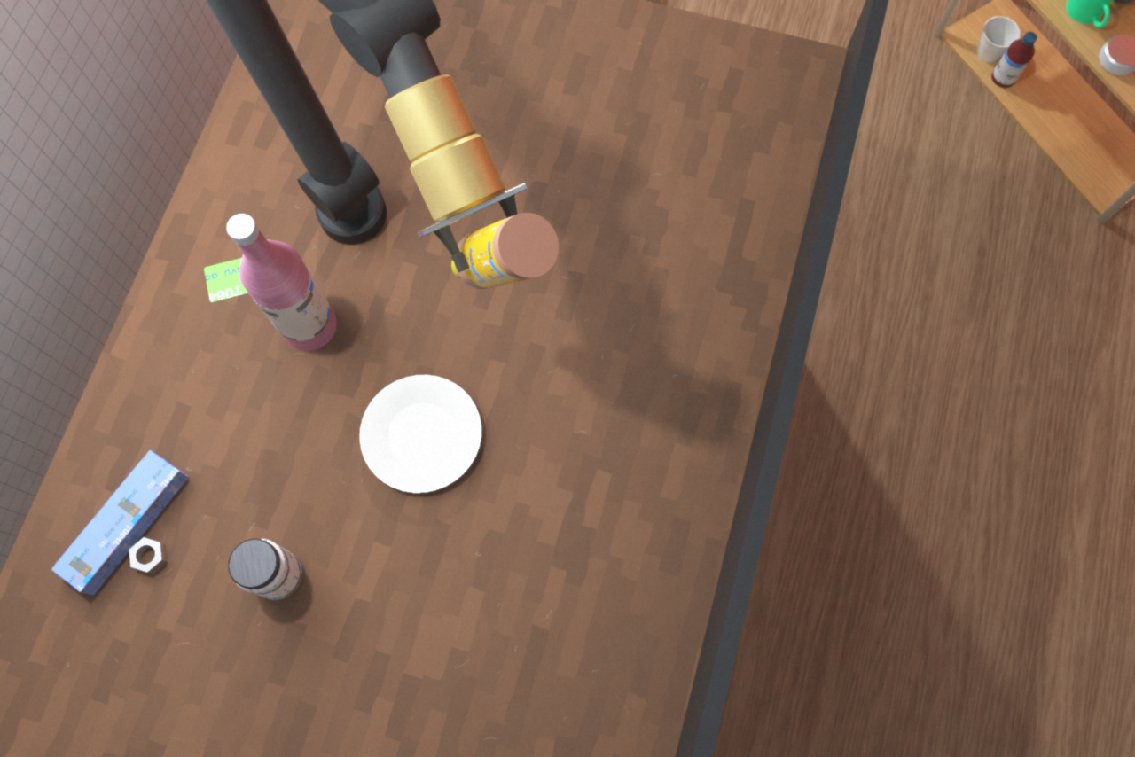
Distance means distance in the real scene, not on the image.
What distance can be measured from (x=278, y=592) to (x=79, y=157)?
2.732 ft

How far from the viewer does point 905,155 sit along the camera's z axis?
2526 millimetres

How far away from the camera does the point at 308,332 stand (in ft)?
4.407

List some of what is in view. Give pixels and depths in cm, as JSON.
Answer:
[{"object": "box", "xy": [120, 524], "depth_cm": 129.0}, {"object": "jar", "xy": [264, 568], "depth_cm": 120.2}]

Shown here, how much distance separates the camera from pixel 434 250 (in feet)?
4.738

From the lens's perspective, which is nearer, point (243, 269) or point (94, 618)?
point (243, 269)

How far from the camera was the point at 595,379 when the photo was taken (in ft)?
4.536

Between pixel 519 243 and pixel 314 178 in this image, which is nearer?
pixel 519 243

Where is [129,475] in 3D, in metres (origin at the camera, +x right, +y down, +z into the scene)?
(-0.559, 0.124, 1.309)

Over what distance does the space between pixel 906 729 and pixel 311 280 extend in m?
1.562

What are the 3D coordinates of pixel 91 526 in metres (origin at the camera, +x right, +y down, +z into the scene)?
(-0.597, 0.186, 1.289)

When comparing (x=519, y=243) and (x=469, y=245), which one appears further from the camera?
(x=469, y=245)

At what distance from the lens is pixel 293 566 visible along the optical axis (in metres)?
1.266

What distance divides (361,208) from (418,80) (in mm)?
442

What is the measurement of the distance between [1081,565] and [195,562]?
1.828 metres

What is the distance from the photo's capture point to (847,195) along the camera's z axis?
2.494m

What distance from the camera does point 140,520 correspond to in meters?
1.297

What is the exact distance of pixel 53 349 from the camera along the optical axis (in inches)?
66.93
